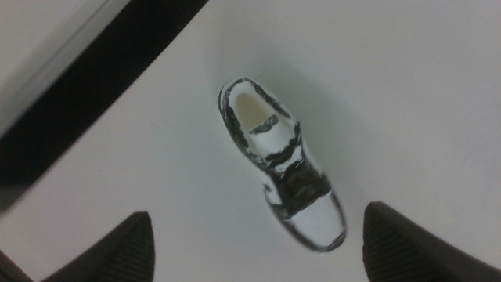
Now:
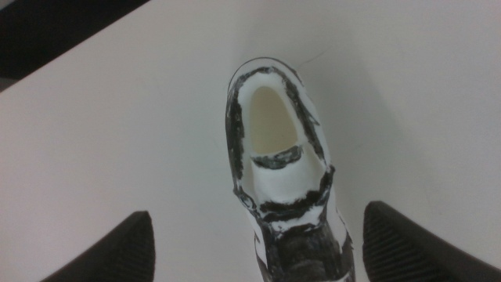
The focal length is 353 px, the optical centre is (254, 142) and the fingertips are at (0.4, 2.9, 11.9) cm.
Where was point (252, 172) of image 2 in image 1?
[253, 141]
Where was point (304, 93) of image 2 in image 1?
[266, 89]
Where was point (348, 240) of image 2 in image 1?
[323, 173]
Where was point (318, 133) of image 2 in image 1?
[283, 107]
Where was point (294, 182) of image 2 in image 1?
[279, 137]
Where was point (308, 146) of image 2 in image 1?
[280, 115]
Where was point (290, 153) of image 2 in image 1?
[272, 118]
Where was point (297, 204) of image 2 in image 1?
[285, 150]
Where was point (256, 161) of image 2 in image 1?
[254, 131]
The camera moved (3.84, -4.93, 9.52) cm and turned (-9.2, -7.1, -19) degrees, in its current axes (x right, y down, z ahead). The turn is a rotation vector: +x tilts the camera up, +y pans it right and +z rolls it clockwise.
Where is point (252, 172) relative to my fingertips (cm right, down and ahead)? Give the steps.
Match in image 1: (253, 141)
Lens distortion: small
Without the rotation = (253, 141) rotated by (9.2, 7.1, 19) degrees = (306, 92)
Shift in y = 92 - 172 = -80 px
Pixels from centre = 92 - 142 = -50 px
Depth = (focal length · move down - pixels from centre · move ahead) / shift = (353 · (-4.93) - (-50) · 9.52) / (-80) = (-1740.29 - (-476)) / (-80) = -1264.29 / (-80) = 15.8 cm
Right of the camera = (x - centre x) · depth / focal length = (252 - 254) · 15.8 / 353 = -0.1 cm
Down from the camera = (y - centre y) · depth / focal length = (172 - 142) · 15.8 / 353 = 1.3 cm
From the fingertips = (right, down, depth) - fingertips = (-0.1, 1.3, 15.8) - (0.4, 2.9, 11.9) = (-0.5, -1.6, 3.9) cm
Between the fingers? no
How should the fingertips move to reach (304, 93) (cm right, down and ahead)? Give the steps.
Match in image 1: (266, 89)
Lens distortion: small
Without the rotation = (266, 89) rotated by (9.2, 7.1, 19) degrees = (338, 44)
Shift in y = 44 - 93 = -49 px
Pixels from centre = 44 - 142 = -98 px
Depth = (focal length · move down - pixels from centre · move ahead) / shift = (353 · (-4.93) - (-98) · 9.52) / (-49) = (-1740.29 - (-932.96)) / (-49) = -807.33 / (-49) = 16.5 cm
Right of the camera = (x - centre x) · depth / focal length = (304 - 254) · 16.5 / 353 = 2.3 cm
Down from the camera = (y - centre y) · depth / focal length = (93 - 142) · 16.5 / 353 = -2.3 cm
From the fingertips = (right, down, depth) - fingertips = (2.3, -2.3, 16.5) - (0.4, 2.9, 11.9) = (1.9, -5.2, 4.6) cm
Between the fingers? no
